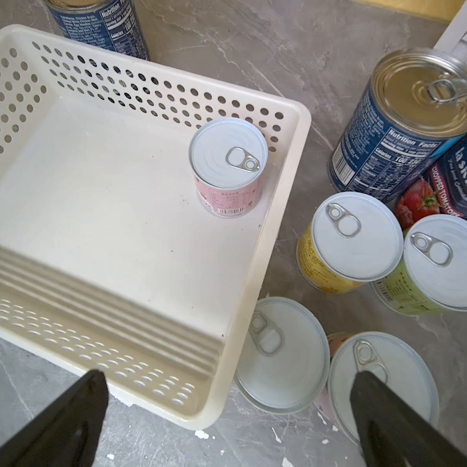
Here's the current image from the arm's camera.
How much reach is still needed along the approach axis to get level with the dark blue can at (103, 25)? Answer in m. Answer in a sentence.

Along the tool axis, the dark blue can at (103, 25) sits beyond the tool tip by 0.264 metres.

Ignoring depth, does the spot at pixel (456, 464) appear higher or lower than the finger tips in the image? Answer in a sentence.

The spot at pixel (456, 464) is lower in the image.

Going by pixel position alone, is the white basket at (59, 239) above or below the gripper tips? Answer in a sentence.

In the image, the white basket at (59, 239) is above the gripper tips.

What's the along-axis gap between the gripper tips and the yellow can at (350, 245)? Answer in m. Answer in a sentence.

To be level with the yellow can at (350, 245), the gripper must still advance 0.132 metres.

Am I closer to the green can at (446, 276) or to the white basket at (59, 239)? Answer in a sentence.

The hand is nearer to either the green can at (446, 276) or the white basket, and that one is the green can.

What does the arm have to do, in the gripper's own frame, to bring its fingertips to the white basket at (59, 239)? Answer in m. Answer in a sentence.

Using the gripper's own axes, the move from the fingertips to the white basket at (59, 239) is 0.185 metres left, 0.047 metres down and 0.196 metres forward.

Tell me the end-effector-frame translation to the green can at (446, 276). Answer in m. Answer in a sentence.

Using the gripper's own axes, the move from the fingertips to the green can at (446, 276) is 0.177 metres right, 0.034 metres down and 0.114 metres forward.

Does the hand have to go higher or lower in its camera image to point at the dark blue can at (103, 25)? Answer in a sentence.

As shown by the wrist cam, the gripper reaches the dark blue can at (103, 25) in aim by moving up.

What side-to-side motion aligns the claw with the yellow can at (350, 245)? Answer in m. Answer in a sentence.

The side offset from the fingertips to the yellow can at (350, 245) works out to 0.105 metres right.

